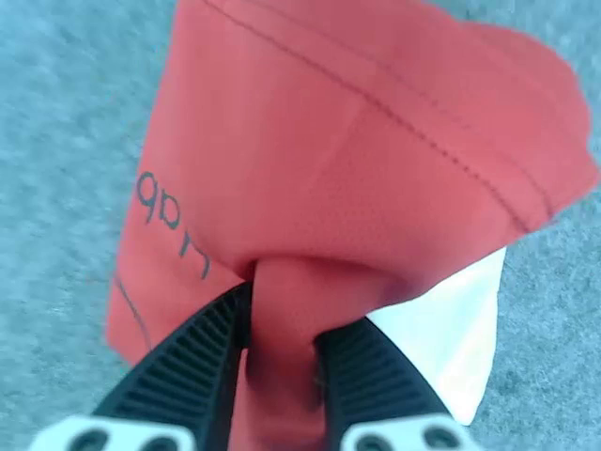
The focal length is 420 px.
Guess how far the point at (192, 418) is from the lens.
about 8.2 cm
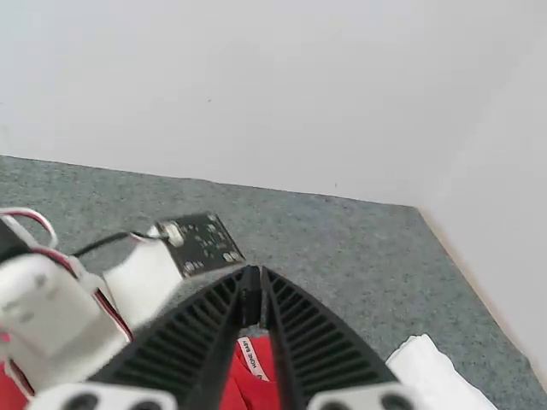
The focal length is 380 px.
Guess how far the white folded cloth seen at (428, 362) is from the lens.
about 39.2 cm
